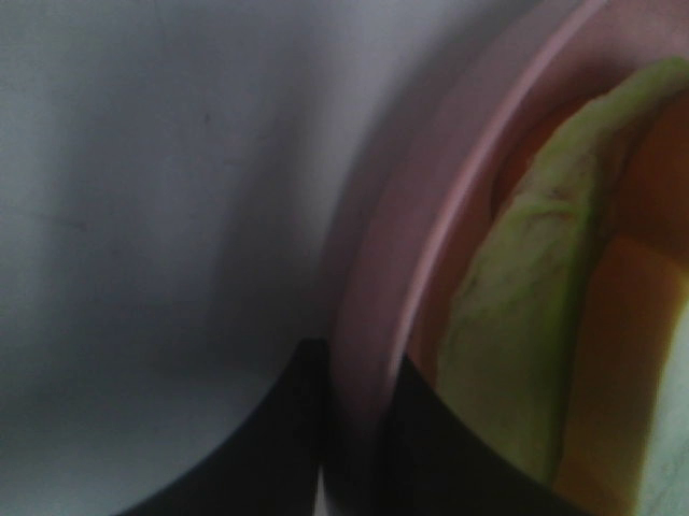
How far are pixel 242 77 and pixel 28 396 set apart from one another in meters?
0.07

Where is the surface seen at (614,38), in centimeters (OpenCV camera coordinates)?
(5.9, -4.4, 11.9)

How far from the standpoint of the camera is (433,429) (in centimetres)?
8.0

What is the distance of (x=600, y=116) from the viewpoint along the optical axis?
0.11m

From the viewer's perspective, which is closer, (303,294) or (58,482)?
(58,482)

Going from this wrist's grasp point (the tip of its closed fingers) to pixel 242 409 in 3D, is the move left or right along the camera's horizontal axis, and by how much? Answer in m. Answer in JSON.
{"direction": "left", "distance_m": 0.023}

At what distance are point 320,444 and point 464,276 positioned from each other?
47mm

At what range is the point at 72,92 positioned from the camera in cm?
9.3

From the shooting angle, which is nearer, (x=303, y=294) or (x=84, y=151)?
(x=84, y=151)

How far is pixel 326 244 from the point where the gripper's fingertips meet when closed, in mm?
31

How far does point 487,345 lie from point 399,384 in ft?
0.11

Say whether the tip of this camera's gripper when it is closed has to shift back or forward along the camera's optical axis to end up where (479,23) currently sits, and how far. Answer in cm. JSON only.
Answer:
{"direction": "forward", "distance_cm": 2.0}

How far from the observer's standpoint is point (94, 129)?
0.313 feet

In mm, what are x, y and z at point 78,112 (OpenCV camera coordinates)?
(-46, -22, 94)

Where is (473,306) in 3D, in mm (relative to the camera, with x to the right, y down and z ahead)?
(29, 15, 119)

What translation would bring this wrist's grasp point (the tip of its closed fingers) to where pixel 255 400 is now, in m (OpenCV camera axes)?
(-0.021, 0.007, 0.005)

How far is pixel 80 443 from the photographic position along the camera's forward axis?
10.5cm

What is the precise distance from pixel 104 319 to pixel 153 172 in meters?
0.03

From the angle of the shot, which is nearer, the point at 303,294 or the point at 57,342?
the point at 57,342

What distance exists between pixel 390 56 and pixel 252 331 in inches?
2.83

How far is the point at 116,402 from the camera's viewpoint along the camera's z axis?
0.11 meters

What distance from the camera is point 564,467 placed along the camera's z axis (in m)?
0.12

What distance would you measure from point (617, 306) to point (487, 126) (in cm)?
5.2

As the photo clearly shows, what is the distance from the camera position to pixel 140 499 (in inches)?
4.49

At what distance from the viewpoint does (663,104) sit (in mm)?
112
